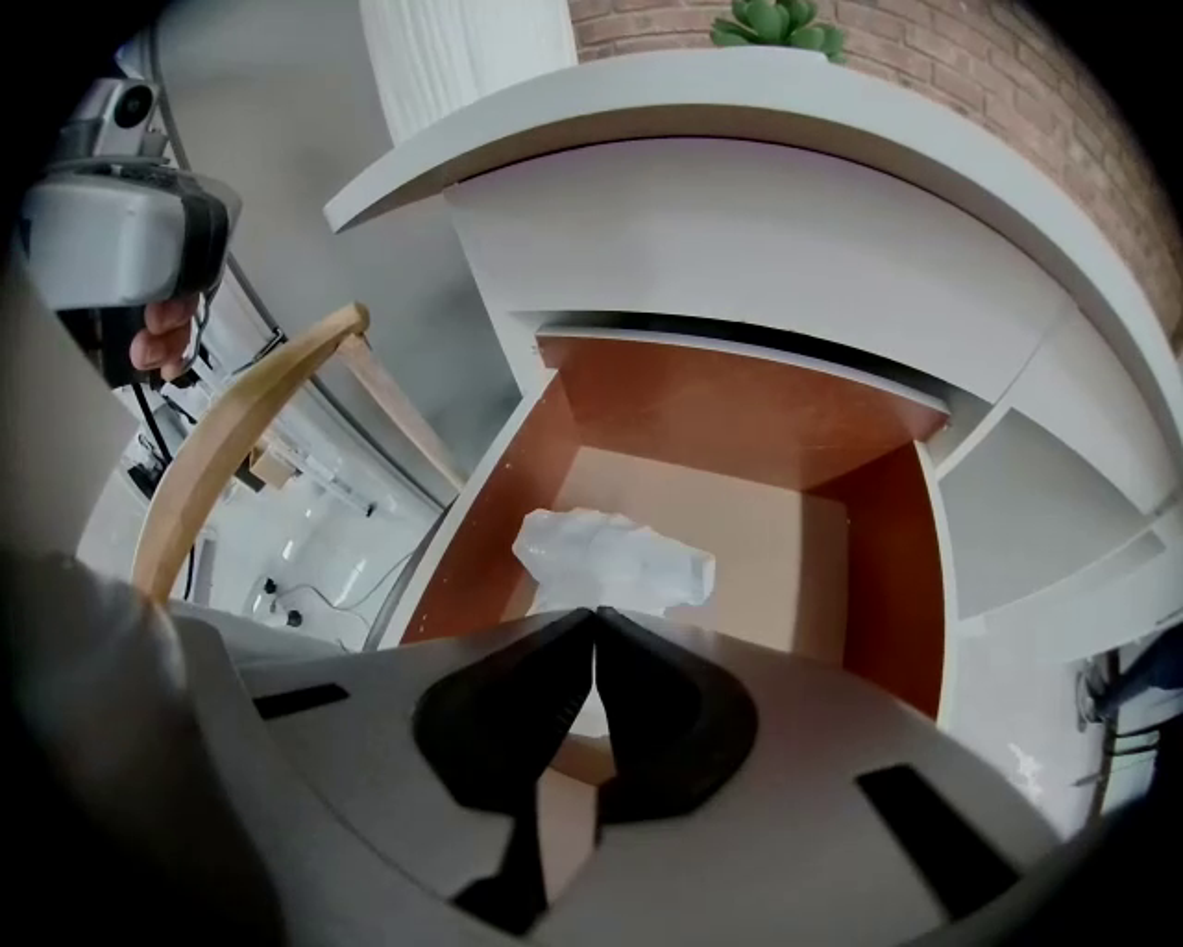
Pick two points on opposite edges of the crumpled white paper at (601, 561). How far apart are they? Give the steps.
True span ≈ 9.5 cm
Opposite edges: (520, 560), (714, 563)
Apparent span = √((714 - 520)² + (563 - 560)²) = 194 px
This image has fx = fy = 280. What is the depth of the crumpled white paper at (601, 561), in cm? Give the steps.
Depth = focal length · true span / apparent span = 280 · 9.5 / 194 = 13.7 cm
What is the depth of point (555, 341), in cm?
18.6
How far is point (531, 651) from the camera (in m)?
0.070
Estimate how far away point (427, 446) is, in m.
0.305
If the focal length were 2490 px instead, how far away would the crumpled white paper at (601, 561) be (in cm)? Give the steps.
Depth = focal length · true span / apparent span = 2490 · 9.5 / 194 = 121.9 cm
